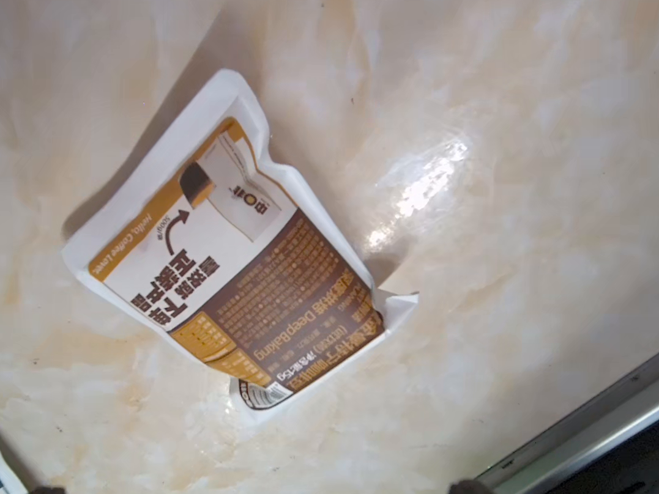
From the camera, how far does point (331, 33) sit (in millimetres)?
148

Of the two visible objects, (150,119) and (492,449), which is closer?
(150,119)

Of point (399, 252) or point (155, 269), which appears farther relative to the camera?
point (399, 252)

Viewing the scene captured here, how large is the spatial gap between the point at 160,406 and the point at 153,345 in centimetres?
3.8

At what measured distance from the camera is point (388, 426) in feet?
0.73

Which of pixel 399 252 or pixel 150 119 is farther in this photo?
pixel 399 252

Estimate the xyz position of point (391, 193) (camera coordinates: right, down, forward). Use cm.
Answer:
(2.3, -1.9, 17.3)

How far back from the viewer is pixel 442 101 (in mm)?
162

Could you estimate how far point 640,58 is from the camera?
0.549ft

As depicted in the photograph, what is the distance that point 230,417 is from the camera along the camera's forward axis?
0.21 m

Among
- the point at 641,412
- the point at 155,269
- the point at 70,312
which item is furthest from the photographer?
the point at 641,412

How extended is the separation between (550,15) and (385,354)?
135mm

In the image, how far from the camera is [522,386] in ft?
0.73

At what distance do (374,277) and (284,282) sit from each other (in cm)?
5.0

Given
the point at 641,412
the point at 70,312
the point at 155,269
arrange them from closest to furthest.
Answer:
the point at 155,269 → the point at 70,312 → the point at 641,412

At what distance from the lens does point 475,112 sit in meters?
0.17

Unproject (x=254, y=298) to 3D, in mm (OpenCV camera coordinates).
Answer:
(-29, 18, 151)

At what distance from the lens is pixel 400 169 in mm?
170

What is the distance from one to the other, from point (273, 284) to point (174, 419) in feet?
0.36

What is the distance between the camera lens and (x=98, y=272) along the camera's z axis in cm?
14.8

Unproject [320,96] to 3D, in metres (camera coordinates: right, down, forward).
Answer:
(-0.005, -0.050, 0.155)

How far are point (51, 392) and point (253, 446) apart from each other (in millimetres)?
113

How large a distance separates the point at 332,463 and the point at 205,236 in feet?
0.50
